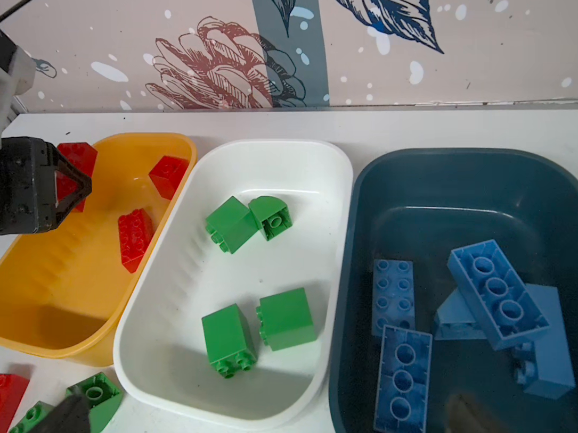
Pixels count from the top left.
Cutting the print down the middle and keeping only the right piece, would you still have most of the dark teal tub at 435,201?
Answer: Yes
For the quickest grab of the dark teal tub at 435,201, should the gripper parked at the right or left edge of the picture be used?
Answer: Right
